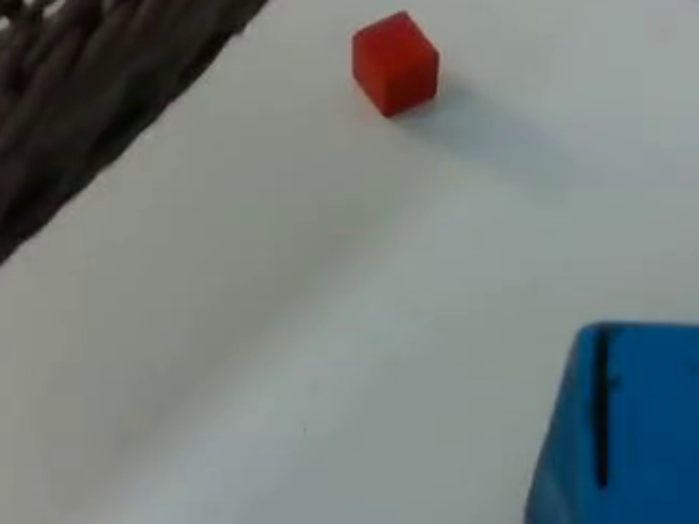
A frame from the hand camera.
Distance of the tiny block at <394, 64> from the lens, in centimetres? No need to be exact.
58 cm
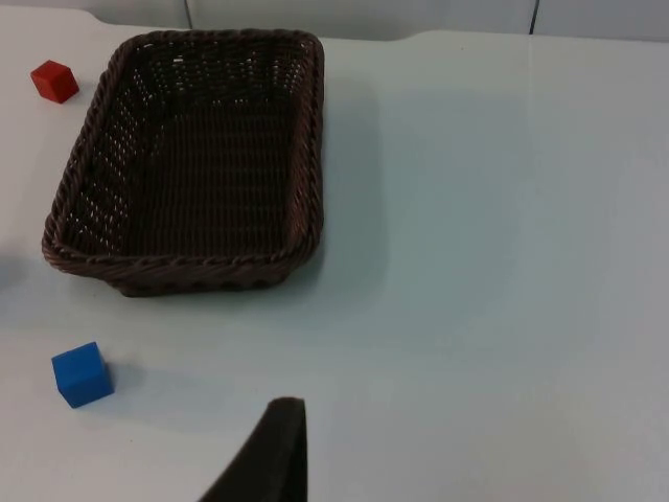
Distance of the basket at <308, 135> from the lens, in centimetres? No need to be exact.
51 cm
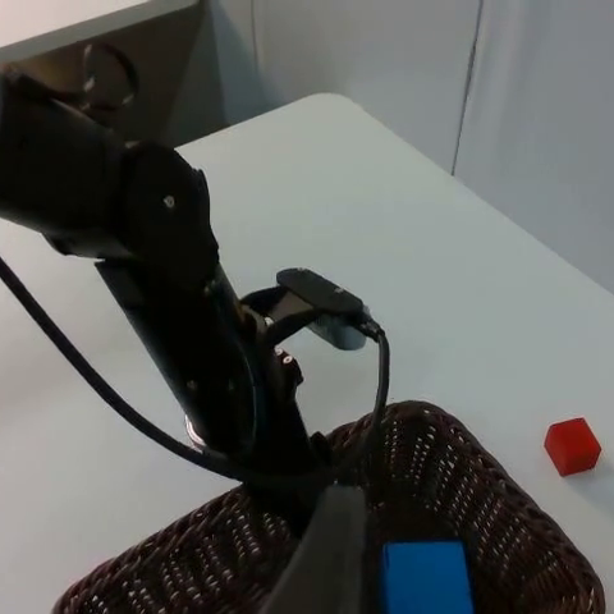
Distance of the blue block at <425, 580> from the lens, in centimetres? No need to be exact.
47 cm
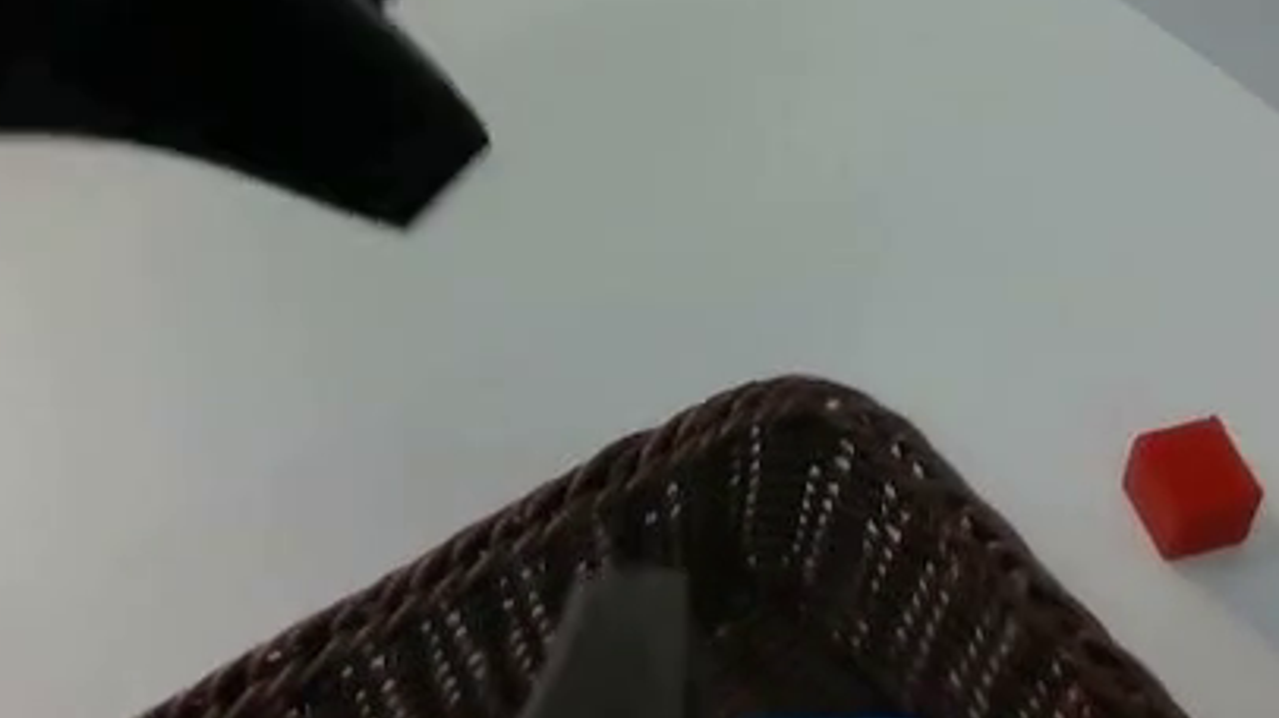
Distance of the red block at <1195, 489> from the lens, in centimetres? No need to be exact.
58 cm
